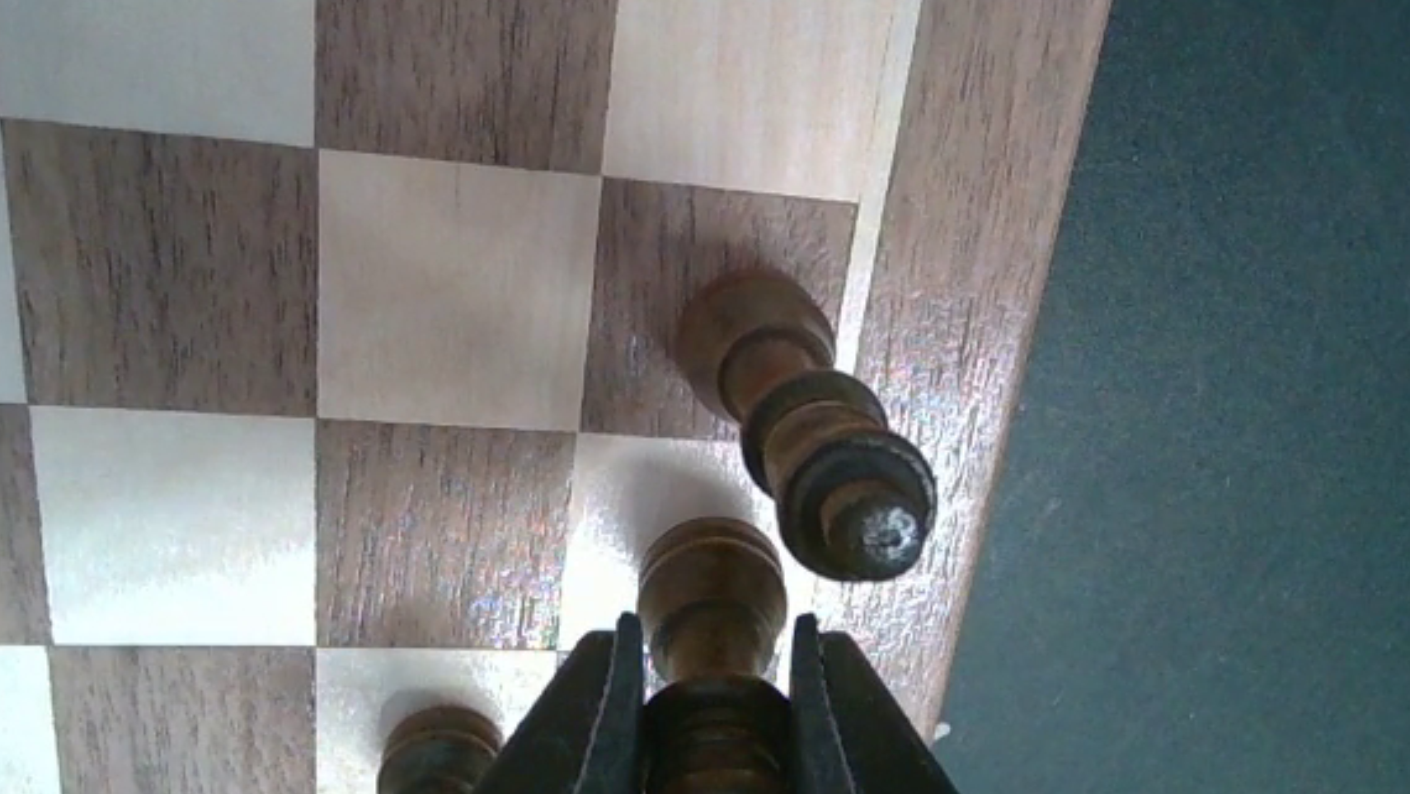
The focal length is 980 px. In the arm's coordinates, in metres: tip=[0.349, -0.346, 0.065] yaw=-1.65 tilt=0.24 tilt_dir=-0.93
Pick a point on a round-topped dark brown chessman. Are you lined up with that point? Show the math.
Round-topped dark brown chessman: at (852, 488)
Going straight down, the gripper lands at: (723, 679)
Offset right in the image ~ 0.007 m
Offset up in the image ~ 0.029 m
Image right, in the arm's axes = (cos(yaw), sin(yaw)) = (cos(-1.65), sin(-1.65)) = (-0.079, -0.997)
Image up, in the arm's axes = (-sin(yaw), cos(yaw)) = (0.997, -0.079)
Move = offset right * image right + offset up * image up = 0.007 * (-0.079, -0.997) + 0.029 * (0.997, -0.079) = (0.028, -0.009) m
Target = tip + move = (0.349, -0.346) + (0.028, -0.009) = (0.377, -0.355) m
Length of the move = sqrt(0.028**2 + (-0.009)**2) = 0.029 m
Lined up (within 0.02 m)? 0.029 >= 0.02, so no
